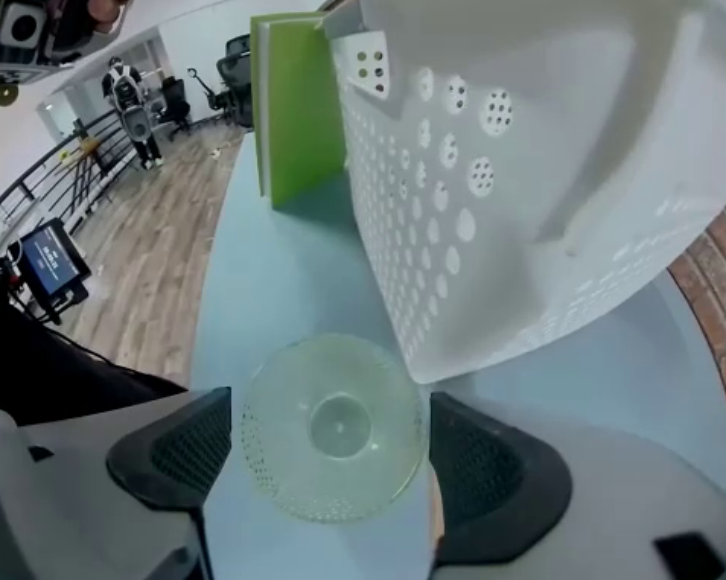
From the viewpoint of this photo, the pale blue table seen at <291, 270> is 0.258 m away.
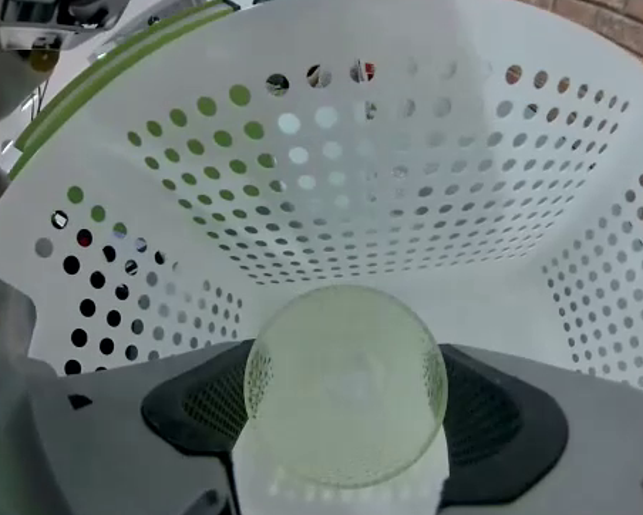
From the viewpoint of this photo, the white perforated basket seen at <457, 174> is 0.110 m away.
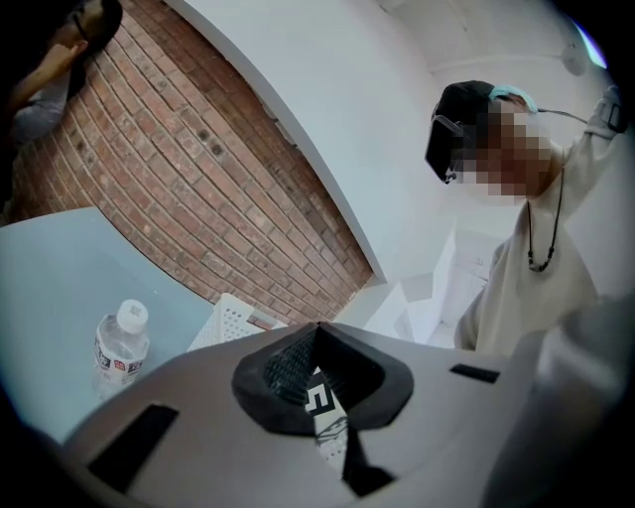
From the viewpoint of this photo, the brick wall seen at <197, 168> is 0.369 m away.
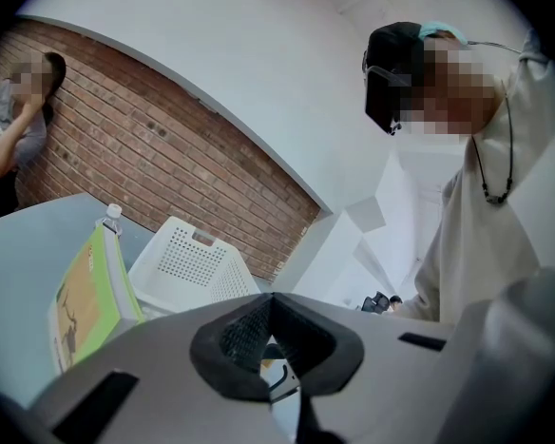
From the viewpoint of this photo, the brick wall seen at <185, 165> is 0.590 m away.
